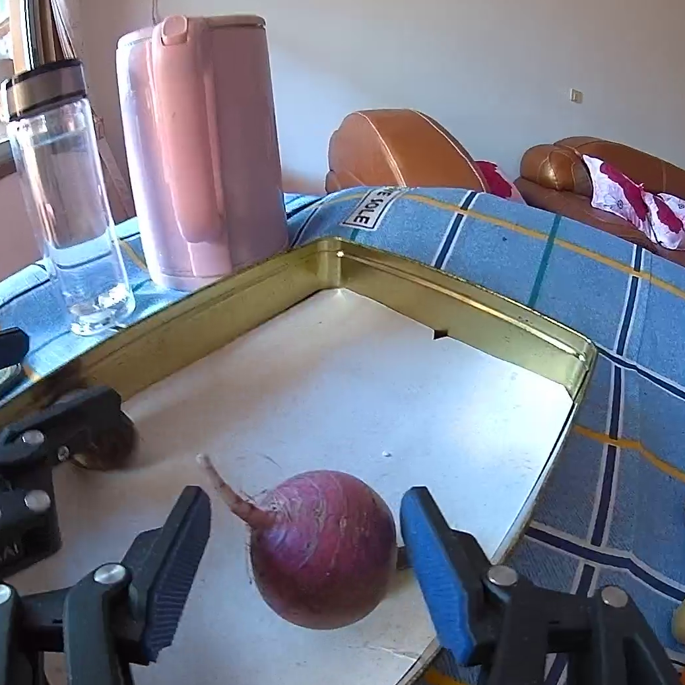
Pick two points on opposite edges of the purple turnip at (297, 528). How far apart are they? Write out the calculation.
Physical span ≈ 4.1 cm
Edge pixels: (249, 551), (375, 492)
Span in the image = √((375 − 249)² + (551 − 492)²) = 139 px
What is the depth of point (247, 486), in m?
0.177
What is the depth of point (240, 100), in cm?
23.5
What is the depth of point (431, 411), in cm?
20.2
